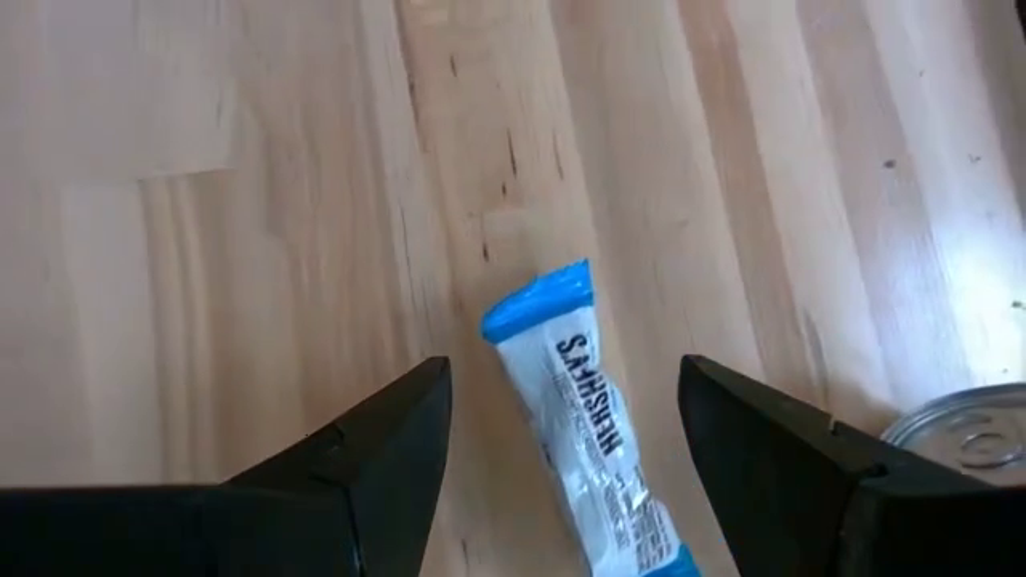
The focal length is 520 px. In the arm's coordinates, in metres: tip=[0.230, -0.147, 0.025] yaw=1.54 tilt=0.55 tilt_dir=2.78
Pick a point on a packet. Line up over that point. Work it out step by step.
Packet: pixel (539, 326)
Spot straight below the gripper: (552, 376)
Error right in the picture ≈ -0.003 m
Error up in the picture ≈ 0.013 m
Picture right, in the arm's axes = (cos(yaw), sin(yaw)) = (cos(1.54), sin(1.54)) = (0.031, 1.000)
Picture up, in the arm's axes = (-sin(yaw), cos(yaw)) = (-1.000, 0.031)
Move = error right × picture right + error up × picture up = -0.003 × (0.031, 1.000) + 0.013 × (-1.000, 0.031) = (-0.013, -0.003) m
Target = tip + move = (0.230, -0.147) + (-0.013, -0.003) = (0.217, -0.150) m
Length of the move = √((-0.013)² + (-0.003)²) = 0.013 m
Lined up already (within 0.02 m)? 0.013 < 0.02, so yes
